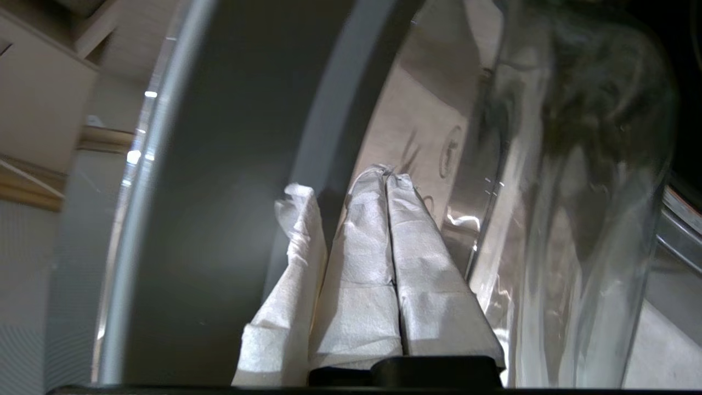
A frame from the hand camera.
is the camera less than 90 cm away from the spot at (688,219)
yes
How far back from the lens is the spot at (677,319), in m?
0.644 m
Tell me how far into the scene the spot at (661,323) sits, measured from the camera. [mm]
655 mm
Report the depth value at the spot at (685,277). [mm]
515 mm
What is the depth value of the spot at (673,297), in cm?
60.7 cm
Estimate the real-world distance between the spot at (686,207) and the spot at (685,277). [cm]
15.2 cm
